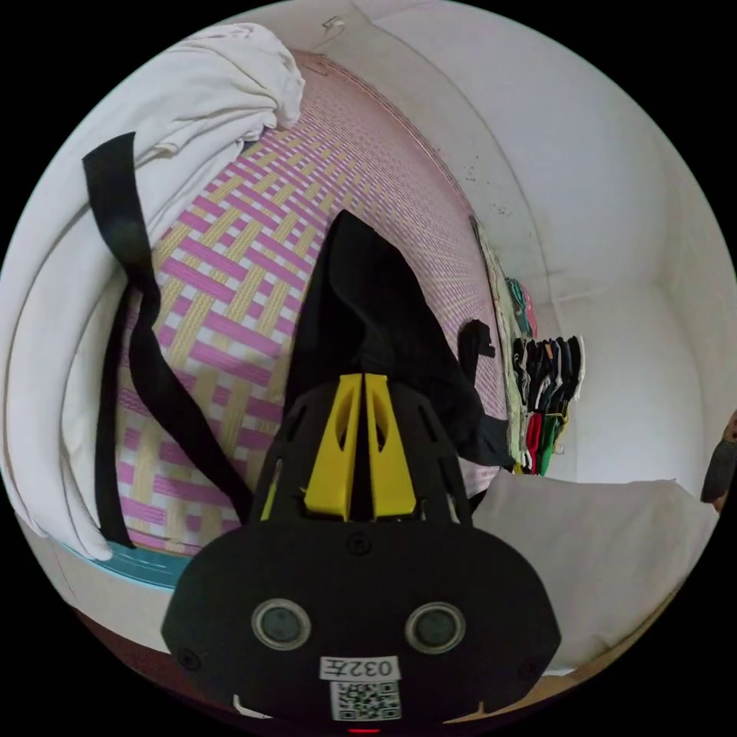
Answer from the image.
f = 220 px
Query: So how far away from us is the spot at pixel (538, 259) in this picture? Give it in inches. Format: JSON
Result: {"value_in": 70.2}
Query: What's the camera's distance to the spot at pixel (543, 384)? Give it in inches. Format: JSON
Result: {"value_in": 44.9}
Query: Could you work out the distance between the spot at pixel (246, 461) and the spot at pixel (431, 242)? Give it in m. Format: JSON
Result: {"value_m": 0.763}
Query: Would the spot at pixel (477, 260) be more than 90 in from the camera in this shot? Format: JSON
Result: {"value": false}
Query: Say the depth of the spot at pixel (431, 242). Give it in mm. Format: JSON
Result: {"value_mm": 627}
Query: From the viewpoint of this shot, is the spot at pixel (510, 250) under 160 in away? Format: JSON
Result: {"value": true}
